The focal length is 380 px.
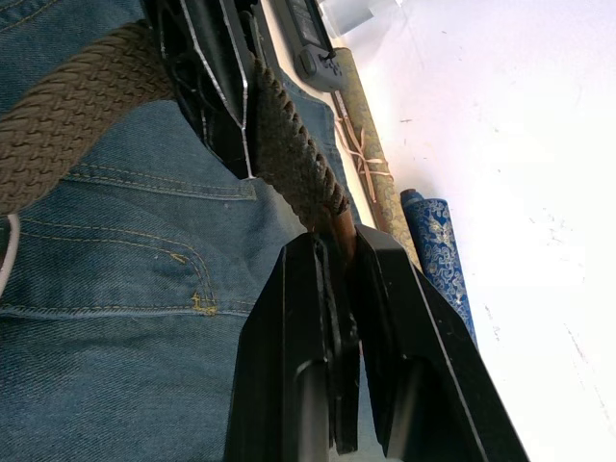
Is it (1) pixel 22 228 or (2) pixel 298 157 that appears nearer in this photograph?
(2) pixel 298 157

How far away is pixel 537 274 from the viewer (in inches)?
21.01

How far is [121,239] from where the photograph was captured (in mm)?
182

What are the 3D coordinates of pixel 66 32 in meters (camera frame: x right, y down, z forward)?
(-0.124, -0.100, 0.190)

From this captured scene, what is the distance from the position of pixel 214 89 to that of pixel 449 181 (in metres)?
0.577

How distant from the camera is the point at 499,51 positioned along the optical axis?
61.3 cm

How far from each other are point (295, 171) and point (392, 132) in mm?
617

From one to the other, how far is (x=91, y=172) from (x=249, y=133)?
0.389ft

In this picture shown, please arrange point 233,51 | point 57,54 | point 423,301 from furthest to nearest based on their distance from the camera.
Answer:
1. point 57,54
2. point 233,51
3. point 423,301

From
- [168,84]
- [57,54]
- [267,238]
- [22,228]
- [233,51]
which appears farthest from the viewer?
[267,238]

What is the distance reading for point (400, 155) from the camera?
66.0cm

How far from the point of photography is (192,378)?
195mm

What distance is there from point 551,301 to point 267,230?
1.456 ft

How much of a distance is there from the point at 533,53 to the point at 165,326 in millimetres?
668

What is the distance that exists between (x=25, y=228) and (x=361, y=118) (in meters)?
0.490

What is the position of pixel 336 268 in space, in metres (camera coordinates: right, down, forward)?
(0.005, 0.008, 0.076)

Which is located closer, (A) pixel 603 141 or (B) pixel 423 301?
(B) pixel 423 301

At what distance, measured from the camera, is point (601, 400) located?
18.64 inches

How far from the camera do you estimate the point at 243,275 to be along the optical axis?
10.04 inches

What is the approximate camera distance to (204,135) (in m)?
0.111

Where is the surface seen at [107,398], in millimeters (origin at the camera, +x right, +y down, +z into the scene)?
(-84, 71, 156)

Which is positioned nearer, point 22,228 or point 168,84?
point 168,84

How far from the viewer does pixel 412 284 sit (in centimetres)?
6.8
